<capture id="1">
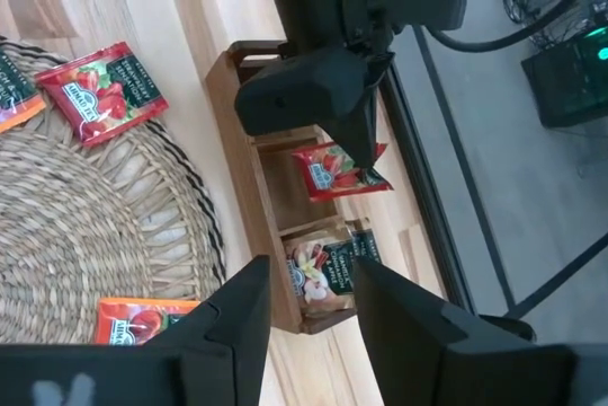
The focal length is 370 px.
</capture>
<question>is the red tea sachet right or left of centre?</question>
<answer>left</answer>
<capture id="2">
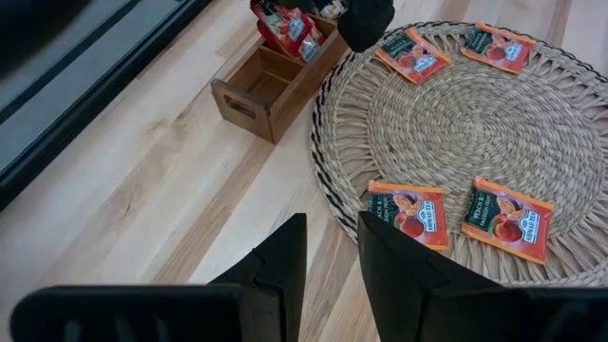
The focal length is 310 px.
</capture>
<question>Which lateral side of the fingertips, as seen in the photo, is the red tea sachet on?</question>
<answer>right</answer>
